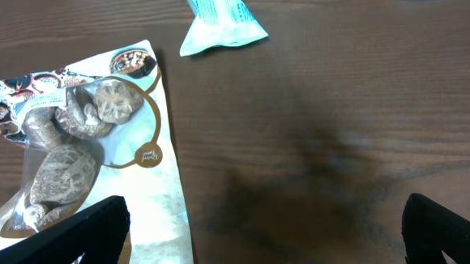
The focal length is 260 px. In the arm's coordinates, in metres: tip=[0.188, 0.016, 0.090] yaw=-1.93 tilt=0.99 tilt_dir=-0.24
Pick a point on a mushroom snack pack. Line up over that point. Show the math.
Mushroom snack pack: at (82, 112)
Where the gripper would land: (276, 239)
Error right in the picture ~ -0.159 m
Error up in the picture ~ 0.095 m
Picture right, in the arm's axes = (cos(yaw), sin(yaw)) = (cos(-1.93), sin(-1.93)) = (-0.352, -0.936)
Picture up, in the arm's axes = (-sin(yaw), cos(yaw)) = (0.936, -0.352)
Move = error right * picture right + error up * picture up = -0.159 * (-0.352, -0.936) + 0.095 * (0.936, -0.352) = (0.145, 0.115) m
Target = tip + move = (0.188, 0.016) + (0.145, 0.115) = (0.333, 0.131) m
Length of the move = sqrt(0.145**2 + 0.115**2) = 0.185 m
Lined up to begin with (within 0.02 m)? 0.185 >= 0.02, so no
